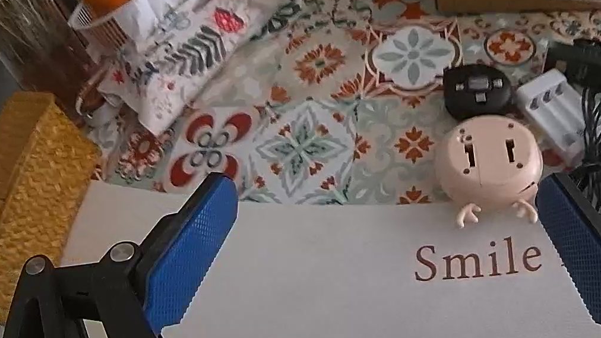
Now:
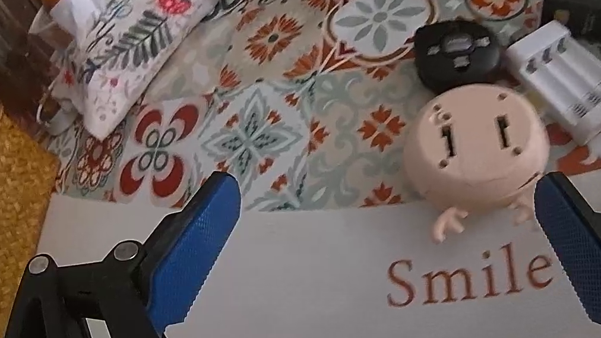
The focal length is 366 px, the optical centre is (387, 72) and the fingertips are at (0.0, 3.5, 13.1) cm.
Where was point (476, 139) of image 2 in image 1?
[490, 155]
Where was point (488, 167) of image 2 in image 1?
[498, 176]
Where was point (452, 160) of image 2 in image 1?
[472, 168]
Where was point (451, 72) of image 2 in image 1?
[473, 105]
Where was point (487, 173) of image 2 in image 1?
[497, 179]
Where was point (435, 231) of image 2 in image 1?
[458, 220]
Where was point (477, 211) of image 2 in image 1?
[488, 208]
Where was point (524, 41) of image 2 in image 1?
[530, 84]
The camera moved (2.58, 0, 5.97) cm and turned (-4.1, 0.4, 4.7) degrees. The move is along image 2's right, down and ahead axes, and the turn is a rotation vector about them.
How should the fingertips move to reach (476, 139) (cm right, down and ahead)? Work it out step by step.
In image 1: (490, 155)
Lens distortion: too large to triangulate
Depth ≈ 16.3 cm
Right of the camera ≈ 4.1 cm
Down from the camera ≈ 3.1 cm
Offset = (right, down, depth) − fingertips = (4.1, 3.1, 16.3) − (0.0, 3.5, 13.1) = (4.1, -0.4, 3.2) cm
Would the fingertips close on that exact spot? no
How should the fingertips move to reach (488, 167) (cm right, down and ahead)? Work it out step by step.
In image 1: (498, 176)
Lens distortion: too large to triangulate
Depth ≈ 15.1 cm
Right of the camera ≈ 4.4 cm
Down from the camera ≈ 4.1 cm
Offset = (right, down, depth) − fingertips = (4.4, 4.1, 15.1) − (0.0, 3.5, 13.1) = (4.4, 0.6, 2.0) cm
Would the fingertips close on that exact spot? no
